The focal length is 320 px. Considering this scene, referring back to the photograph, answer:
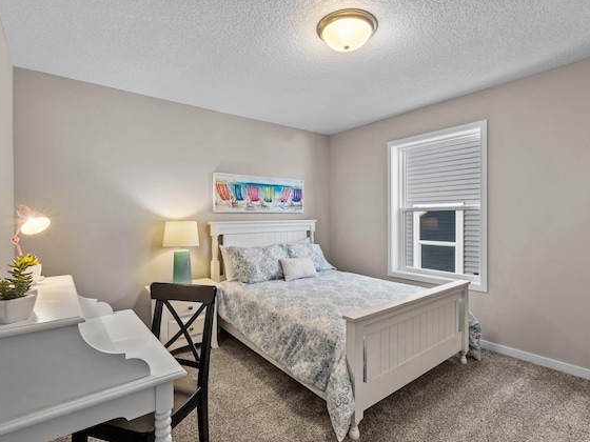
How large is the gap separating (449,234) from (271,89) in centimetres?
238

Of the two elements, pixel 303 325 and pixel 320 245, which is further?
pixel 320 245

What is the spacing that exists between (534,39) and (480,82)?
68cm

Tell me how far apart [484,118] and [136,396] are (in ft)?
11.1

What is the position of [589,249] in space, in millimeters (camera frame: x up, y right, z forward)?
(-223, 2263, 2352)

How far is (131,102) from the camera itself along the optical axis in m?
3.09

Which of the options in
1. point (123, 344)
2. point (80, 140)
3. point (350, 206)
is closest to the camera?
point (123, 344)

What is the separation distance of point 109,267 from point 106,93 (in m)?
1.62

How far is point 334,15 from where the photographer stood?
186 cm

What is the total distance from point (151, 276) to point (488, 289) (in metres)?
3.30

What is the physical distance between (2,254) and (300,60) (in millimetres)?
2427

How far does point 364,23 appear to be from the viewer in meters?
1.88

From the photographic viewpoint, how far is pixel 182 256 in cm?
309

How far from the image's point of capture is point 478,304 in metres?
3.03

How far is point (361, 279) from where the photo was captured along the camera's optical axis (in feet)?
11.0

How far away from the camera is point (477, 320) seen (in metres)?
2.91

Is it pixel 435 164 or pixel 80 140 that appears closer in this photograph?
pixel 80 140

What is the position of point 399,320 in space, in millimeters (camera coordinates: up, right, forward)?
(-661, 698, 2074)

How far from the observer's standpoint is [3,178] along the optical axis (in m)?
2.18

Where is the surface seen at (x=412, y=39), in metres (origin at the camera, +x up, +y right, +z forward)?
(1.24, 0.80, 2.13)

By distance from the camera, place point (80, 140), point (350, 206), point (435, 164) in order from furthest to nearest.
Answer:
1. point (350, 206)
2. point (435, 164)
3. point (80, 140)

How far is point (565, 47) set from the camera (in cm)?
221

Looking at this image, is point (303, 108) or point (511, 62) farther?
point (303, 108)
